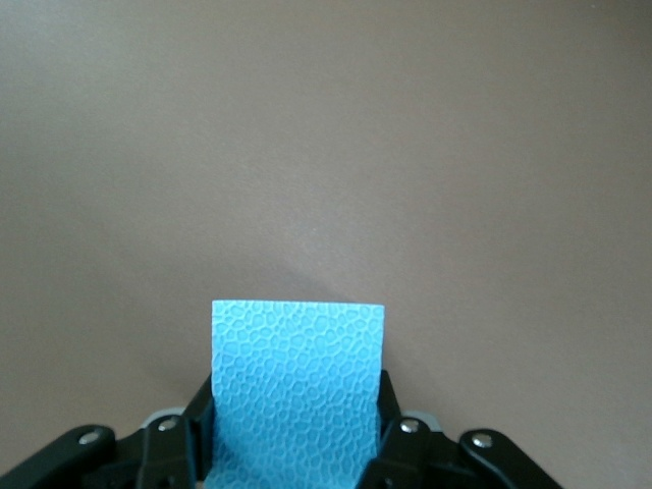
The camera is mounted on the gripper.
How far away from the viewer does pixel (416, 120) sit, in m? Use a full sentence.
Relative to the camera, pixel (416, 120) sits at a depth of 0.216 metres.
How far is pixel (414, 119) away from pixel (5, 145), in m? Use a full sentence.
The estimated distance from pixel (5, 145) to pixel (414, 119) is 0.224 metres.
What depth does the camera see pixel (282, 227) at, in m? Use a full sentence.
In this image, the depth of pixel (282, 227) is roughly 0.204 metres.
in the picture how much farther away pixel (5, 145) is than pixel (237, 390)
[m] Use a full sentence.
The extra depth of pixel (5, 145) over pixel (237, 390) is 0.082 metres.
